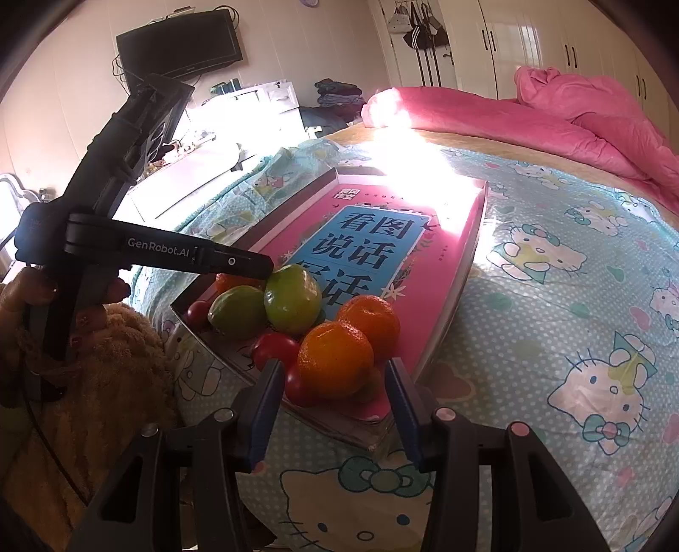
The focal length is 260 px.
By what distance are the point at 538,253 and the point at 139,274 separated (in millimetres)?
582

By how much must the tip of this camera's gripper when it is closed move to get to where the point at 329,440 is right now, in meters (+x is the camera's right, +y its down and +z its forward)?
(-0.005, 0.050, 0.012)

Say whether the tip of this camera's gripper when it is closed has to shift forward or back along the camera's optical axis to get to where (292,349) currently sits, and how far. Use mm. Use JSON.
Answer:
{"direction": "forward", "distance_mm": 31}

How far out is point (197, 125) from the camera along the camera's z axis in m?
1.016

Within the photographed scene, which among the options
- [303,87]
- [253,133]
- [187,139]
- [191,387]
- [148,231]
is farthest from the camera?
[303,87]

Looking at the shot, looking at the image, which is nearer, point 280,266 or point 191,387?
point 191,387

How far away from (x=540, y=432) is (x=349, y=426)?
0.393 feet

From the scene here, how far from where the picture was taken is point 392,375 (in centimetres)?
10.3

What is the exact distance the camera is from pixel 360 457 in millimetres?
129

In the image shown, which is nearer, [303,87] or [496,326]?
[496,326]

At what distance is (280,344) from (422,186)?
268mm

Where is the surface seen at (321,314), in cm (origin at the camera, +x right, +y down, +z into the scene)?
(-1.2, 1.3, 20.2)

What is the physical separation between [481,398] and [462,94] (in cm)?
92.9

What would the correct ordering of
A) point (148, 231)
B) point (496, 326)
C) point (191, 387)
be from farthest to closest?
1. point (191, 387)
2. point (496, 326)
3. point (148, 231)

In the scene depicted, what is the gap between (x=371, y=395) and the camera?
0.463ft

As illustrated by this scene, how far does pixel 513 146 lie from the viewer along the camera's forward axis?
412 millimetres

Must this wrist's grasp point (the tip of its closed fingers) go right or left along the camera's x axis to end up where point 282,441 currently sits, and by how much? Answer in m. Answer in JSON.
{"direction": "left", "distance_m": 0.035}

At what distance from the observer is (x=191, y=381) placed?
200mm

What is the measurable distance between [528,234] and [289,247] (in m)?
0.267

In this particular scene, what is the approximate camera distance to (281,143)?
1.318 metres

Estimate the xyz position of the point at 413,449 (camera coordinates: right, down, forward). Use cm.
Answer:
(2.4, 4.9, 7.1)

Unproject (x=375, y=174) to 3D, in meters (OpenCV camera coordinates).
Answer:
(0.054, -0.170, 0.332)

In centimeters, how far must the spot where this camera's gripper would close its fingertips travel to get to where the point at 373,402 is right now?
3.3

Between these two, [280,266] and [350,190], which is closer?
[280,266]

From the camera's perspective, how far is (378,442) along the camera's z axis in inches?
4.01

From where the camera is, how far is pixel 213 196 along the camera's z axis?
0.503 meters

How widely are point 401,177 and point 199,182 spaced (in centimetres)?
108.3
